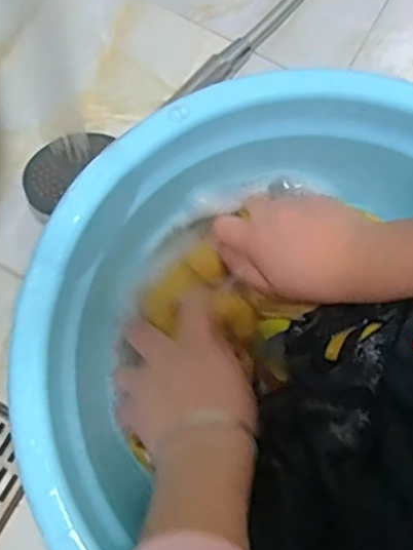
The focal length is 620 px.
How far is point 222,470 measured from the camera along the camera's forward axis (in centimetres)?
37.9

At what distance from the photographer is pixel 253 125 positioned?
43.7 cm

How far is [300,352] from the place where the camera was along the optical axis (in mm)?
505

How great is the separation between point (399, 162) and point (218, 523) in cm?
28.0

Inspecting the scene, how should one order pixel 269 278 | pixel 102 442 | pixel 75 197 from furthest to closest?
pixel 269 278 → pixel 102 442 → pixel 75 197

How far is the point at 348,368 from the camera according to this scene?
498mm

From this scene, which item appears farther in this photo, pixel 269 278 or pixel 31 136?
pixel 31 136

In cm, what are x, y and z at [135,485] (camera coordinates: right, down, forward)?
(-5.1, 14.9, 45.0)

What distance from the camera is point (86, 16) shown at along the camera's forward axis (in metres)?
0.60

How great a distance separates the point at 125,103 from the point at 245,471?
356 mm

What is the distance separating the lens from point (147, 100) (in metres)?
0.58

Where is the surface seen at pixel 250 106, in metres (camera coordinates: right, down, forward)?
(0.030, -0.117, 0.423)

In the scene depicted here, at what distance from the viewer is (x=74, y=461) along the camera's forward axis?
378 millimetres

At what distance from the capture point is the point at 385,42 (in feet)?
2.01

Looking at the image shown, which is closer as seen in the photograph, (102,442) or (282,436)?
(102,442)

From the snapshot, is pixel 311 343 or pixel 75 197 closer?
pixel 75 197

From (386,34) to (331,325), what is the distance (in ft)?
1.02

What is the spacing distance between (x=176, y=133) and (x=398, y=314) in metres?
0.23

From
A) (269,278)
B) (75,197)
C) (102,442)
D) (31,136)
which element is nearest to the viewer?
(75,197)

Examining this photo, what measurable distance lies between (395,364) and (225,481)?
0.563 ft

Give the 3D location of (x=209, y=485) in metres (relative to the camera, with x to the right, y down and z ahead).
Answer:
(0.001, 0.123, 0.372)

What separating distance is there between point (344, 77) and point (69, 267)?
230 mm

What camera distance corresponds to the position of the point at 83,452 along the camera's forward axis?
38.6 cm
